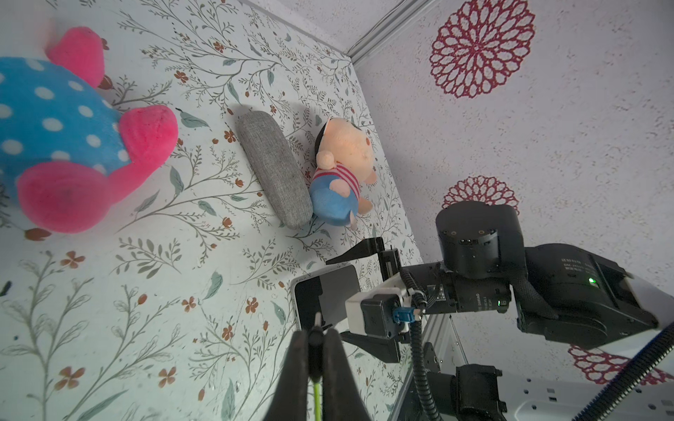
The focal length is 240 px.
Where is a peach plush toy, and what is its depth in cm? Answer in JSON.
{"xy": [345, 155], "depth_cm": 37.8}
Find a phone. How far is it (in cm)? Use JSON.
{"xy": [321, 290], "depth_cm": 33.9}
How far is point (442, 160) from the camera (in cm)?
67.3
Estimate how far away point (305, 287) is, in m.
0.318
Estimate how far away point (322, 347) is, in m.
0.085
